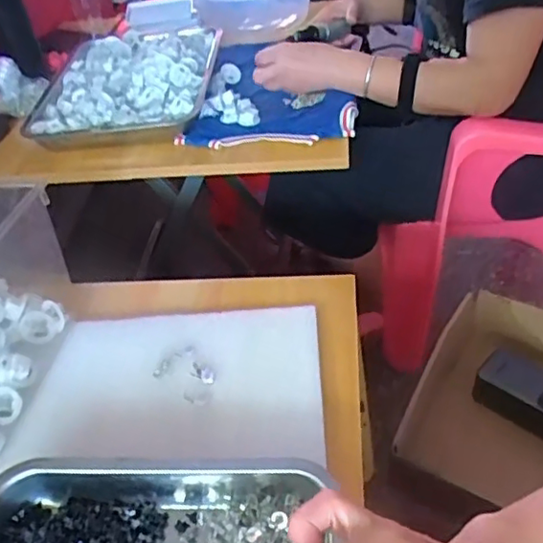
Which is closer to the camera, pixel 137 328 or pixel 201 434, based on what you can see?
pixel 201 434

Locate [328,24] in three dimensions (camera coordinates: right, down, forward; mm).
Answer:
(96, -412, 1034)

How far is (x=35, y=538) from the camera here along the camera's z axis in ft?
1.386

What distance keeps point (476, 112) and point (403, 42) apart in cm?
46.5

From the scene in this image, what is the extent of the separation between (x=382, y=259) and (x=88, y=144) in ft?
1.864

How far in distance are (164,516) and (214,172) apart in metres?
0.530

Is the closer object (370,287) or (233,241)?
(370,287)

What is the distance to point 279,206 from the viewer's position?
3.358ft

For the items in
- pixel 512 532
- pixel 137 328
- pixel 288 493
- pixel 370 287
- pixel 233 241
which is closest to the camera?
pixel 512 532

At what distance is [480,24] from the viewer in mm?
785

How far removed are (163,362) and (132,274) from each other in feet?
3.671

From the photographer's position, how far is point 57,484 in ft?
1.485

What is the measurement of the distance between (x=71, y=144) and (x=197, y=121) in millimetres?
191

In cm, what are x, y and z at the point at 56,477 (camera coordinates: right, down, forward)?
(-16.7, 16.0, 45.0)

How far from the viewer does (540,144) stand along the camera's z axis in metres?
0.842

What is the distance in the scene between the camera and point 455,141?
871mm

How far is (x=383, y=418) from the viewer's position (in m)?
1.175

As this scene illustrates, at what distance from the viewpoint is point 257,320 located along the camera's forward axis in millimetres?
596

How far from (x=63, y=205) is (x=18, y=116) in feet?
1.536

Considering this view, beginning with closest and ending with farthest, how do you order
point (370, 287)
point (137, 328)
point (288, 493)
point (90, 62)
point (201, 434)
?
point (288, 493) → point (201, 434) → point (137, 328) → point (90, 62) → point (370, 287)

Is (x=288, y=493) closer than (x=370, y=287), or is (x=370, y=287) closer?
(x=288, y=493)

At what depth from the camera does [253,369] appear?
21.62 inches

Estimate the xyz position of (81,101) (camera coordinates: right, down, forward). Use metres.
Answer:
(-0.286, -0.254, 0.922)
